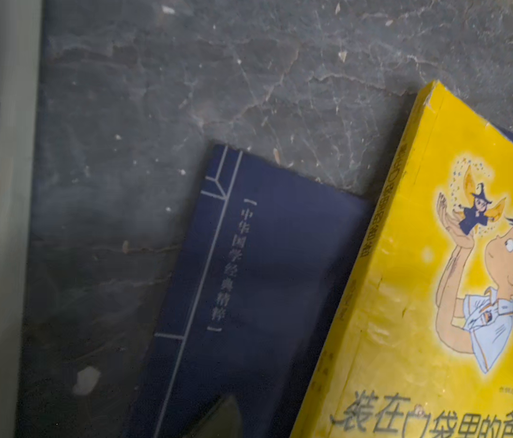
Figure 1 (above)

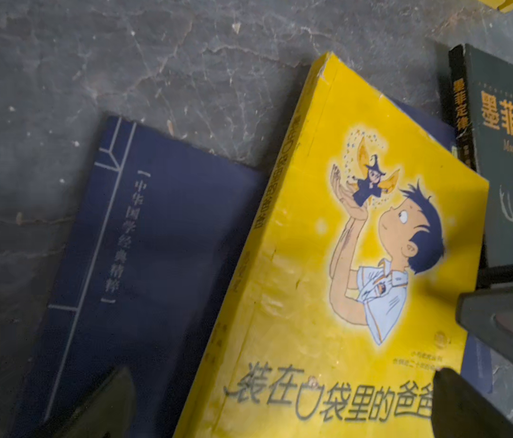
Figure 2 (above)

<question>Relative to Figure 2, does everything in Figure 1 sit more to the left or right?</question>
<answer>Right</answer>
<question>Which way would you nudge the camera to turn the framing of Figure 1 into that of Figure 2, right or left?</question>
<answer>Right</answer>
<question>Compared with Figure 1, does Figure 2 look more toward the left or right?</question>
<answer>Right</answer>
